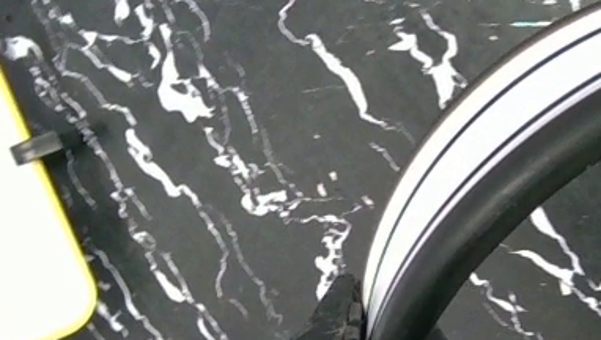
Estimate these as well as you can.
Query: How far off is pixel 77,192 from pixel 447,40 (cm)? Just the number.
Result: 28.9
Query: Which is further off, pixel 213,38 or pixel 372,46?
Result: pixel 213,38
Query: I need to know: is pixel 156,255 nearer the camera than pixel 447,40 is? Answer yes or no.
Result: no
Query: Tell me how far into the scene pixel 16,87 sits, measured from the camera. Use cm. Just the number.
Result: 49.3
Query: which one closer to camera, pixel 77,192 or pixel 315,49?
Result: pixel 315,49
